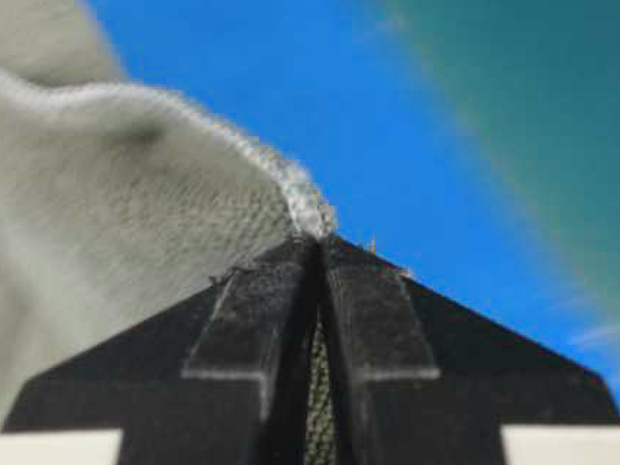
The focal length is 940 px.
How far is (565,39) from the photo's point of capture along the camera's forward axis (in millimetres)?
486

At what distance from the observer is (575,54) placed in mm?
484

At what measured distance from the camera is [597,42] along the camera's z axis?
0.468 m

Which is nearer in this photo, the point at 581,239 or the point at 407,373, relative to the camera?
the point at 407,373

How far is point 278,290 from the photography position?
0.393 ft

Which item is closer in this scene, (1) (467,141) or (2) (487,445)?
(2) (487,445)

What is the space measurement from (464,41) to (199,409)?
498mm

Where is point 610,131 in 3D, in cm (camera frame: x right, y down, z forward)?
(15.6, -5.3, 48.5)

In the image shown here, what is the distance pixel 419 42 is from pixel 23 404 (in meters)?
0.511

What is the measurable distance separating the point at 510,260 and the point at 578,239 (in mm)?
42

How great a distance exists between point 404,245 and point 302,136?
84 mm

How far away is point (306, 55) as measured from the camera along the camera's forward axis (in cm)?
54.6

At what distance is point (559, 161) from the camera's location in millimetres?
527

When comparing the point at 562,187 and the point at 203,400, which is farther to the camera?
the point at 562,187

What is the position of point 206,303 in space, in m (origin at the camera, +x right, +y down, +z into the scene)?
(-0.012, 0.009, 0.113)

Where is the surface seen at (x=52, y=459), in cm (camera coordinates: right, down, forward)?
(-2.1, 1.9, 7.8)

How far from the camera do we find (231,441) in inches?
3.13

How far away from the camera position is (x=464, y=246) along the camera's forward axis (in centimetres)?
53.1

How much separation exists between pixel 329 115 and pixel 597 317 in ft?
0.621

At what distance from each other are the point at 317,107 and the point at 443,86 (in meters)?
0.084

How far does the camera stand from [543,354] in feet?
0.303
